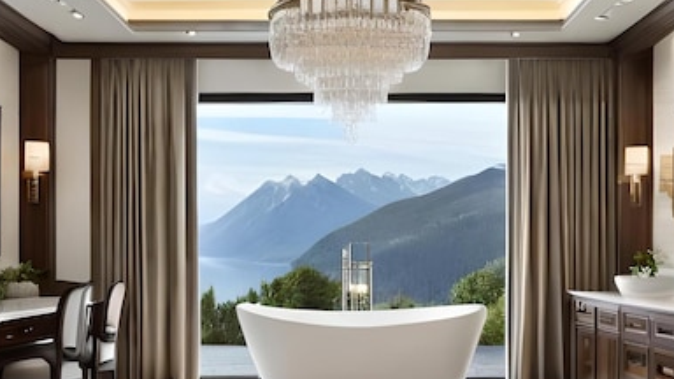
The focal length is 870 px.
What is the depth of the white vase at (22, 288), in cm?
605.1
